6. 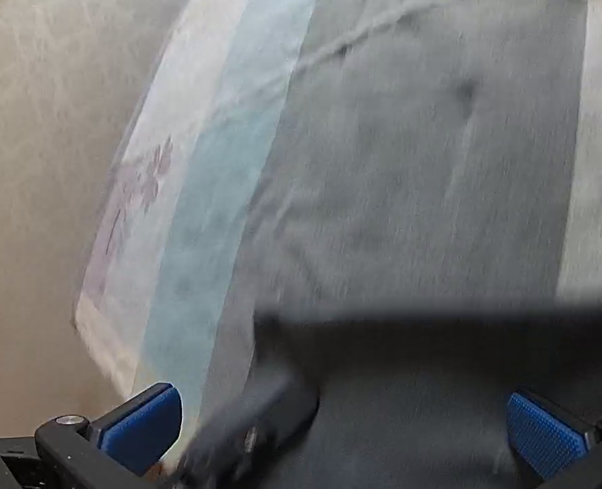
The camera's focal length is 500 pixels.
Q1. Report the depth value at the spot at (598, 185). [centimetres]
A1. 13.8 cm or so.

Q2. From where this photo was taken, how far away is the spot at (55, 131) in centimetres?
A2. Close to 131.6 cm.

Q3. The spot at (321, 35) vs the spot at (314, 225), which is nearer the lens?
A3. The spot at (314, 225) is in front.

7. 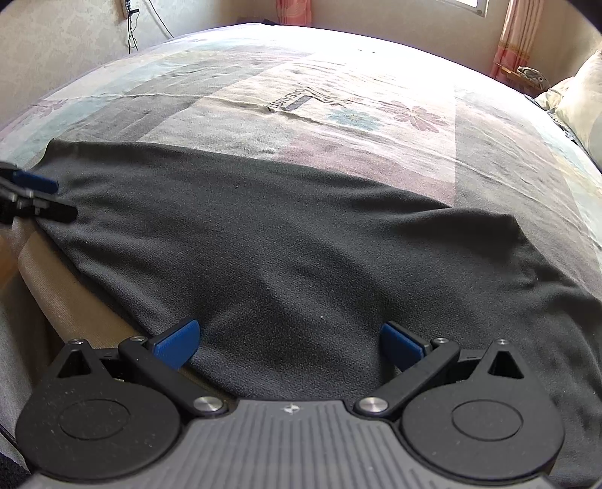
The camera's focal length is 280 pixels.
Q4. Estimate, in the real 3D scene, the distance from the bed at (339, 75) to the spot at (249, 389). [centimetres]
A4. Somewhere around 51.6 cm.

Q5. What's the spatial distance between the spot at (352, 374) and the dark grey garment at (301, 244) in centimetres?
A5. Roughly 8.0 cm in a straight line.

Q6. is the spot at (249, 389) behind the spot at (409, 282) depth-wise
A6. No

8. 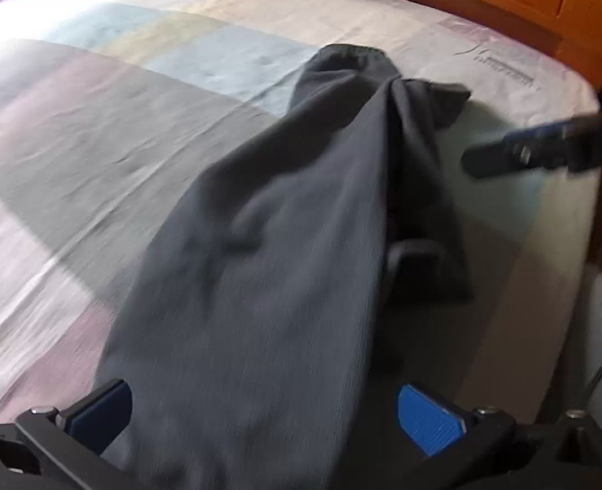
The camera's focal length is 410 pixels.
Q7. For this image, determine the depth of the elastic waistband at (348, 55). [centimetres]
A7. Around 42.4 cm.

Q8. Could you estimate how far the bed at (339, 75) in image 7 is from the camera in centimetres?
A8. 43.1 cm, roughly.

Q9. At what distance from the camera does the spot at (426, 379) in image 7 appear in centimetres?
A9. It's about 6.5 cm away.

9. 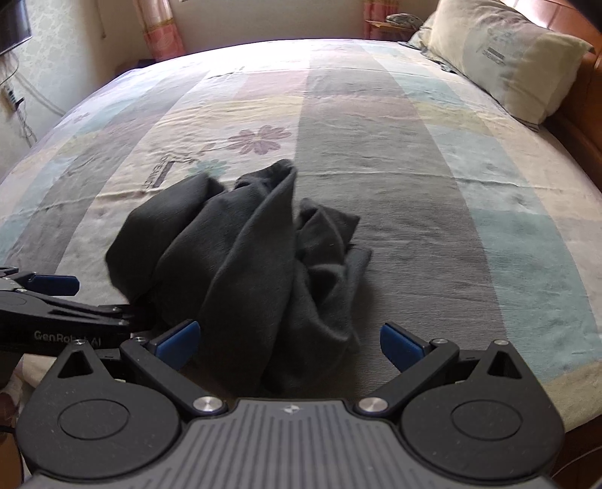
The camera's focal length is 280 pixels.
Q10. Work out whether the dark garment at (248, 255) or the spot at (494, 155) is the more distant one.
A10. I think the spot at (494, 155).

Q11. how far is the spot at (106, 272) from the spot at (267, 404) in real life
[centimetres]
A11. My estimate is 33.4 cm.

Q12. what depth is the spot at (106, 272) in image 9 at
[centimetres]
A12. It's 30.1 cm away.

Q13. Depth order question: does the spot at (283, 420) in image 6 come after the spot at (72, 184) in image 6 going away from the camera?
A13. No

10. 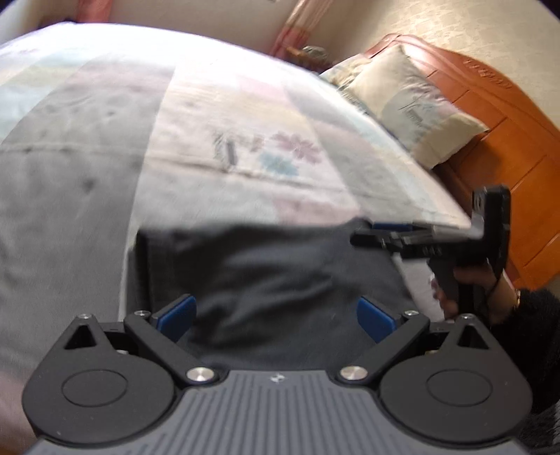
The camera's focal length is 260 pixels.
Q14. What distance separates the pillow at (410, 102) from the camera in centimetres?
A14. Its depth is about 88.2 cm.

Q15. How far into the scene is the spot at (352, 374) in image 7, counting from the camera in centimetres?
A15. Close to 12.8 cm.

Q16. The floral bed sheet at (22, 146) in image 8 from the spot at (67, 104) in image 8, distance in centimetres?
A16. I get 8.1 cm.

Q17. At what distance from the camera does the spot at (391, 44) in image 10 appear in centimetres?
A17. It's about 127.6 cm away.

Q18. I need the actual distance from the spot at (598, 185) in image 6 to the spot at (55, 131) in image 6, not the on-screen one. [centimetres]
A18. Just about 145.8 cm.

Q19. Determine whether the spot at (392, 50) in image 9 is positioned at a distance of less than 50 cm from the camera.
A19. No

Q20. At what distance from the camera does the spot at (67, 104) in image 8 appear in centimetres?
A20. Depth: 42.5 cm.

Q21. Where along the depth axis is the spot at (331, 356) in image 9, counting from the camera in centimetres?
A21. Depth: 18.2 cm.

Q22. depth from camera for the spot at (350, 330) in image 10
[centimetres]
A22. The spot at (350, 330) in image 10 sits about 23.7 cm away.

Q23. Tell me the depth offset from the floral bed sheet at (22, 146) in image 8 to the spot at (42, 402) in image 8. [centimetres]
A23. About -15.6 cm.

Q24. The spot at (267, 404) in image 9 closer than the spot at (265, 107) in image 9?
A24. Yes

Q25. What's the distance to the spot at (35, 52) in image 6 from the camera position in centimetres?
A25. It's 127.1 cm away.

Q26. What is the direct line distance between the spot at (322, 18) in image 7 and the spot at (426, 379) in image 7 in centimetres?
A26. About 269.2 cm, straight-line.

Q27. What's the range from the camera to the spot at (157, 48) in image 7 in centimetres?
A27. 76.6 cm.

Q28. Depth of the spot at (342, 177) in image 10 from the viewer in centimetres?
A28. Estimated at 47.5 cm.

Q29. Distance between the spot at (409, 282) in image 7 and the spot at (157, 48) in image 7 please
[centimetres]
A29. ~118.8 cm

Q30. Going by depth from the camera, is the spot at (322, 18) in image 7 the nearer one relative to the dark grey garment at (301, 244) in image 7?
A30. No

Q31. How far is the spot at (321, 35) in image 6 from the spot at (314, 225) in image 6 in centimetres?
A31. About 15.2 cm apart.

